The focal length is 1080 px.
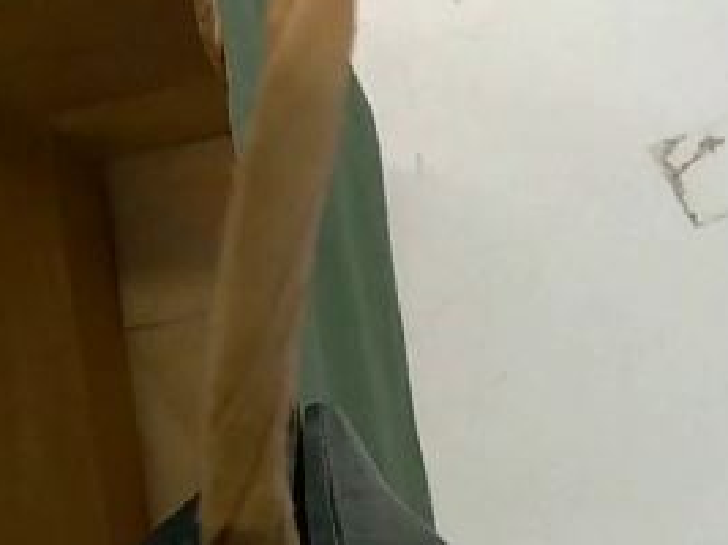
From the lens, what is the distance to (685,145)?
1.720ft

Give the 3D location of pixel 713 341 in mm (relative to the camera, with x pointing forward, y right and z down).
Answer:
(506, 162, 33)

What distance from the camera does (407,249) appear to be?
18.32 inches

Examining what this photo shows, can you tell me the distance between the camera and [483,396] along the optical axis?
0.46m

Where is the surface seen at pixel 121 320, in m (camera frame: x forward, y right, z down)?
(0.390, -0.089, 0.018)

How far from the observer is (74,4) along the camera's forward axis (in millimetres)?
269

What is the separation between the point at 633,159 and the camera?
0.51 m

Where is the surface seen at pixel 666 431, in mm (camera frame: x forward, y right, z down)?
(489, 136, 72)

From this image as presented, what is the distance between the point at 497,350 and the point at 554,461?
0.05 metres

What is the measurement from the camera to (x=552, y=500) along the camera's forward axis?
0.46 m

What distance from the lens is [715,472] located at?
492 millimetres

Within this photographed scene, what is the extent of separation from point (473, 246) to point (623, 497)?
12.8cm

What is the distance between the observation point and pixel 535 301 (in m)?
0.48

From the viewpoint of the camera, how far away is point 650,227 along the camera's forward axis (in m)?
0.51

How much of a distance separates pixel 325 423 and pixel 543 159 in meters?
0.38

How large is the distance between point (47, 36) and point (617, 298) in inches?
11.83
